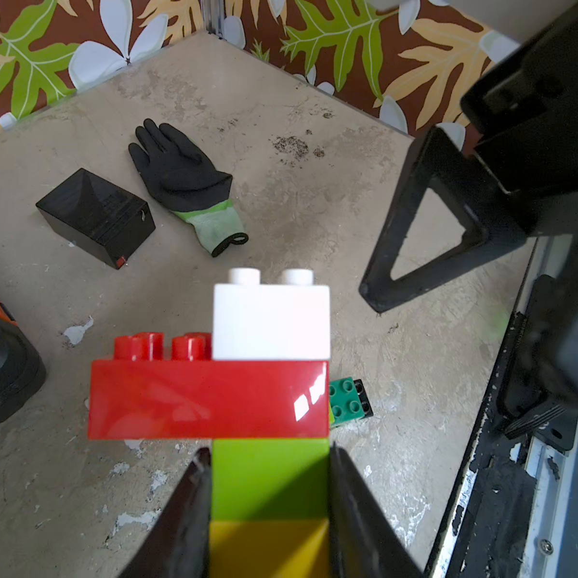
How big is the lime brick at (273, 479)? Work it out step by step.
Actual size ≈ 3.0 cm
Edges: (213, 480), (327, 479)
Apparent size = √((327 − 213)² + (480 − 479)²) = 114 px
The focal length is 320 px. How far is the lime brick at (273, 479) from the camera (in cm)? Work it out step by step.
Depth = focal length × actual size / apparent size = 320 × 3.0 / 114 = 8.4 cm
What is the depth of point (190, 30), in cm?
69.4
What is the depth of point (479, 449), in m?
0.319
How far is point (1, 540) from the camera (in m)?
0.253
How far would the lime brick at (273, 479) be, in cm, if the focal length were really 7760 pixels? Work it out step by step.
Depth = focal length × actual size / apparent size = 7760 × 3.0 / 114 = 204.2 cm
